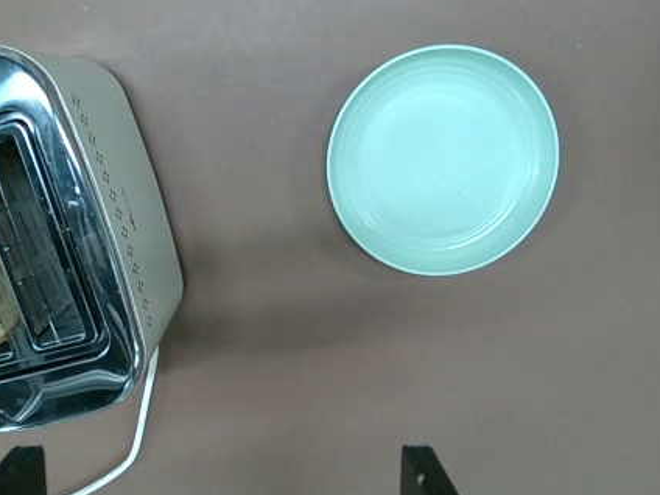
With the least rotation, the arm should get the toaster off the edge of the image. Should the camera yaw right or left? Right.
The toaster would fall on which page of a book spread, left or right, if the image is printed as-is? Left.
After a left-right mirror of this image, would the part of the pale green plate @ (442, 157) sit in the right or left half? Left.
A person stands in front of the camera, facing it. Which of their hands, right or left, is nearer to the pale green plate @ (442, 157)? Left.
